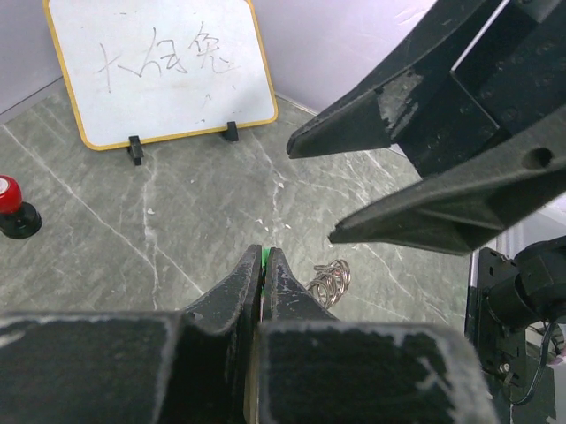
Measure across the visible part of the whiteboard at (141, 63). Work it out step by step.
Actual size ≈ 29.7 cm
Endpoints: (63, 76), (261, 44)
Size in the image = √((261 - 63)² + (76 - 44)²) = 201 px
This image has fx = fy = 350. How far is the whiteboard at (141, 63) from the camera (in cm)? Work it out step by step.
Depth = focal length × actual size / size in the image = 350 × 29.7 / 201 = 51.7 cm
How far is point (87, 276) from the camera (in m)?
0.395
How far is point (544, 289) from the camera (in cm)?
38.9
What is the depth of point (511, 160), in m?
0.124
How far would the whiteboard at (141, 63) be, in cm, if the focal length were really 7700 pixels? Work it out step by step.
Depth = focal length × actual size / size in the image = 7700 × 29.7 / 201 = 1137.8 cm
